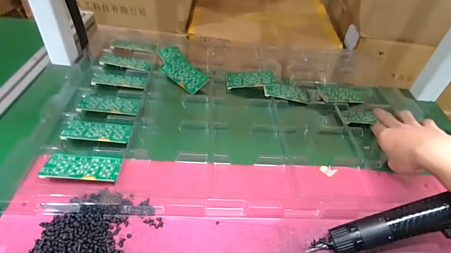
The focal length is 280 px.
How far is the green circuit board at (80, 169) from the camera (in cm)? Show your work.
Endpoints: (43, 165), (119, 170)
Real size: about 10.2 cm
Size in the image = sqrt((119 - 43)^2 + (170 - 165)^2) = 76 px
Depth = focal length * real size / size in the image = 280 * 10.2 / 76 = 37.6 cm
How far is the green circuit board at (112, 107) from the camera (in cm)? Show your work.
Endpoints: (78, 101), (139, 107)
Real size: about 10.3 cm
Size in the image = sqrt((139 - 78)^2 + (107 - 101)^2) = 61 px
Depth = focal length * real size / size in the image = 280 * 10.3 / 61 = 47.3 cm
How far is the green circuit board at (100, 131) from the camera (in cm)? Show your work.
Endpoints: (62, 129), (130, 135)
Real size: about 10.4 cm
Size in the image = sqrt((130 - 62)^2 + (135 - 129)^2) = 68 px
Depth = focal length * real size / size in the image = 280 * 10.4 / 68 = 42.8 cm
